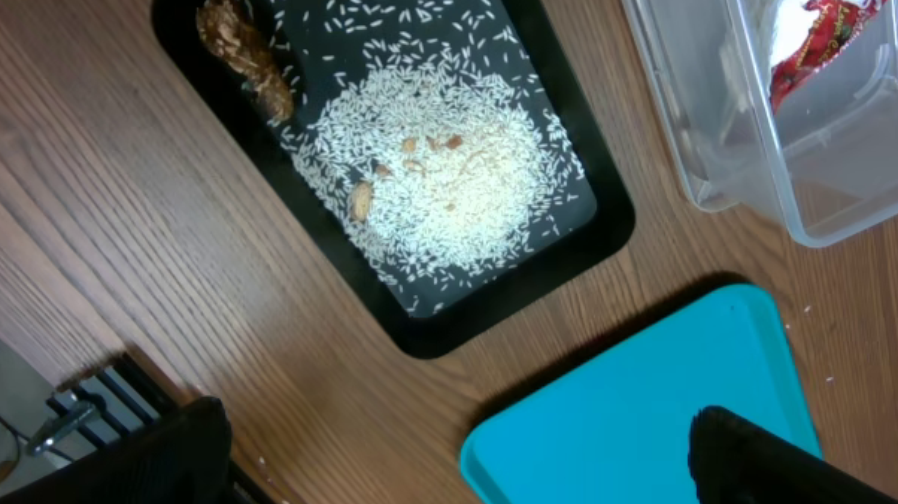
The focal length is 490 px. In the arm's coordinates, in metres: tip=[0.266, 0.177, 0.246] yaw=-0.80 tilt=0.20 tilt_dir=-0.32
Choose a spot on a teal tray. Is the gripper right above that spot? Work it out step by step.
Teal tray: pixel (578, 455)
Going straight down, the gripper lands at: (397, 172)
Gap right in the image ≈ 0.159 m
Gap up in the image ≈ -0.270 m
Image right, in the arm's axes = (cos(yaw), sin(yaw)) = (cos(-0.80), sin(-0.80)) = (0.697, -0.717)
Image up, in the arm's axes = (-sin(yaw), cos(yaw)) = (0.717, 0.697)
Move = gap right · image right + gap up · image up = 0.159 · (0.697, -0.717) + (-0.270) · (0.717, 0.697) = (-0.083, -0.302) m
Target = tip + move = (0.266, 0.177) + (-0.083, -0.302) = (0.183, -0.125) m
Length of the move = √((-0.083)² + (-0.302)²) = 0.313 m
Lined up (within 0.02 m)? 0.313 ≥ 0.02, so no
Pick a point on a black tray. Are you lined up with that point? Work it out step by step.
Black tray: pixel (425, 339)
Going straight down, the gripper lands at: (397, 172)
Gap right in the image ≈ 0.017 m
Gap up in the image ≈ -0.124 m
Image right, in the arm's axes = (cos(yaw), sin(yaw)) = (cos(-0.80), sin(-0.80)) = (0.697, -0.717)
Image up, in the arm's axes = (-sin(yaw), cos(yaw)) = (0.717, 0.697)
Move = gap right · image right + gap up · image up = 0.017 · (0.697, -0.717) + (-0.124) · (0.717, 0.697) = (-0.077, -0.099) m
Target = tip + move = (0.266, 0.177) + (-0.077, -0.099) = (0.189, 0.078) m
Length of the move = √((-0.077)² + (-0.099)²) = 0.125 m
Lined up (within 0.02 m)? 0.125 ≥ 0.02, so no
